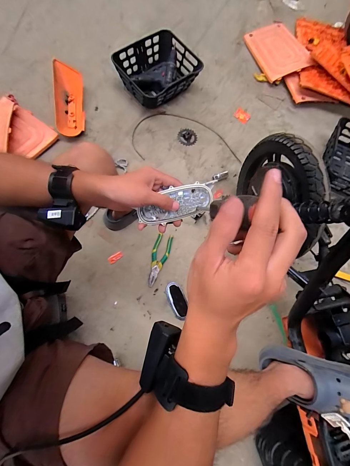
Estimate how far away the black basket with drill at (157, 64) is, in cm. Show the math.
Edge pixels: (126, 89), (196, 55)
True size ≈ 34.0 cm
Size in pixels = √((196 − 126)² + (89 − 55)²) = 78 px
Focal length ≈ 230 px
Distance from the camera = focal length × true size ÷ size in pixels = 230 × 34.0 ÷ 78 = 100.3 cm
